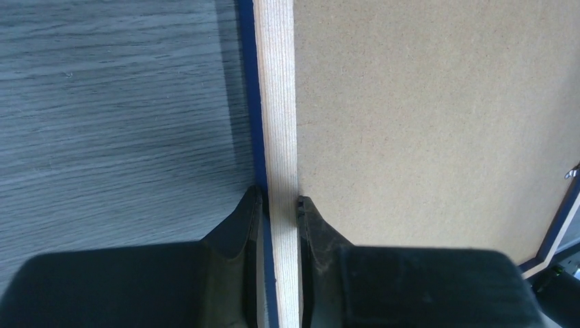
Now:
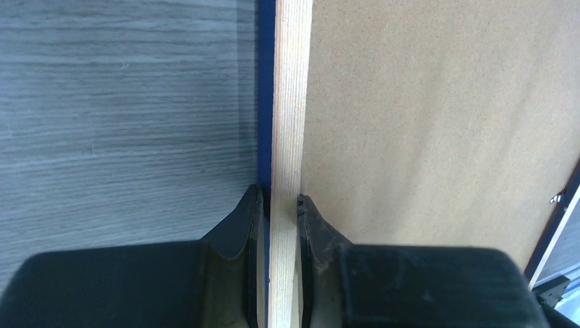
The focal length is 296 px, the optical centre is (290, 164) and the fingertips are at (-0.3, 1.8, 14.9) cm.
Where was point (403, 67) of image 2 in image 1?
[397, 58]
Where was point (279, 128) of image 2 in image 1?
[270, 135]
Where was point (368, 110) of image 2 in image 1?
[363, 106]
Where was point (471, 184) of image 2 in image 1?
[479, 168]
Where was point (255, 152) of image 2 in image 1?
[251, 155]
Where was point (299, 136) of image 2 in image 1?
[292, 140]
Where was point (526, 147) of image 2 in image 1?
[537, 125]
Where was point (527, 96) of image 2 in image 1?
[536, 72]
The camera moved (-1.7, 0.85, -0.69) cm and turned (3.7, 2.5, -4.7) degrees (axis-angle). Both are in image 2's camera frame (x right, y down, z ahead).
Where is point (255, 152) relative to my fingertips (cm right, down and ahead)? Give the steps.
In image 1: (251, 155)
Lens distortion: small
Without the rotation = (251, 155) rotated by (-3.7, -2.5, 4.7) degrees = (238, 170)
Parallax in y = 170 − 152 = 18 px
Pixels from centre = 170 − 164 = 6 px
Depth = (focal length × move down − pixels from centre × move ahead) ÷ parallax = (296 × 0.85 − 6 × (-0.69)) ÷ 18 = (251.6 − (-4.14)) ÷ 18 = 255.74 ÷ 18 = 14.2 cm
Right of the camera = (x − centre x) × depth ÷ focal length = (255 − 290) × 14.2 ÷ 296 = -1.7 cm
Down from the camera = (y − centre y) × depth ÷ focal length = (152 − 164) × 14.2 ÷ 296 = -0.6 cm
Offset = (right, down, depth) − fingertips = (-1.7, -0.6, 14.2) − (-0.3, 1.8, 14.9) = (-1.4, -2.4, -0.7) cm
Between the fingers? no
